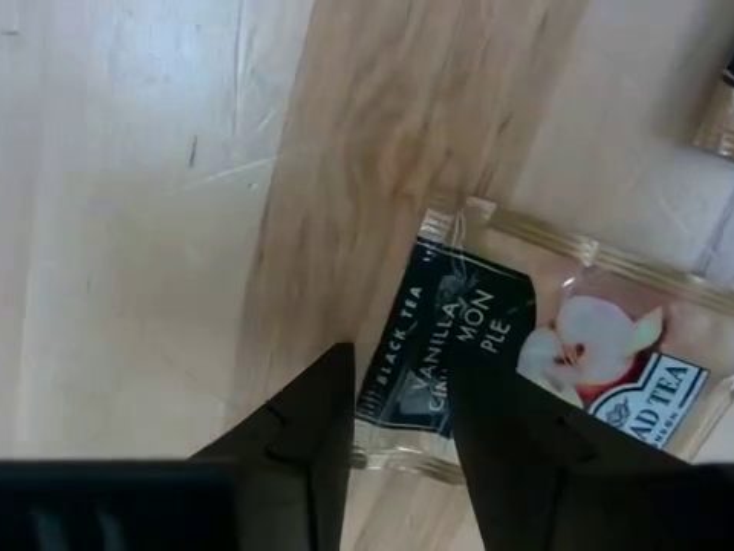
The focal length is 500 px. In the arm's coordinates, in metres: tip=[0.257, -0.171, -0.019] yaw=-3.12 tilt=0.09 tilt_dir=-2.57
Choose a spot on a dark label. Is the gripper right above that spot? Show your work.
Dark label: at (467, 299)
Going straight down, the gripper lands at: (405, 366)
Gap right in the picture ≈ 0.009 m
Gap up in the picture ≈ 0.020 m
Picture right, in the arm's axes = (cos(yaw), sin(yaw)) = (cos(-3.12), sin(-3.12)) = (-1.000, -0.022)
Picture up, in the arm's axes = (-sin(yaw), cos(yaw)) = (0.022, -1.000)
Move = gap right * picture right + gap up * picture up = 0.009 * (-1.000, -0.022) + 0.020 * (0.022, -1.000) = (-0.009, -0.020) m
New position = tip + move = (0.257, -0.171) + (-0.009, -0.020) = (0.248, -0.191) m
Distance to move = sqrt((-0.009)^2 + (-0.020)^2) = 0.022 m
Lined up (within 0.02 m)? 0.022 >= 0.02, so no
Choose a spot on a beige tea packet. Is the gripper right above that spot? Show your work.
Beige tea packet: at (643, 343)
Going straight down, the gripper lands at: (405, 366)
Gap right in the picture ≈ 0.046 m
Gap up in the picture ≈ 0.009 m
Picture right, in the arm's axes = (cos(yaw), sin(yaw)) = (cos(-3.12), sin(-3.12)) = (-1.000, -0.022)
Picture up, in the arm's axes = (-sin(yaw), cos(yaw)) = (0.022, -1.000)
Move = gap right * picture right + gap up * picture up = 0.046 * (-1.000, -0.022) + 0.009 * (0.022, -1.000) = (-0.046, -0.010) m
New position = tip + move = (0.257, -0.171) + (-0.046, -0.010) = (0.211, -0.181) m
Distance to move = sqrt((-0.046)^2 + (-0.010)^2) = 0.047 m
Lined up (within 0.02 m)? 0.047 >= 0.02, so no
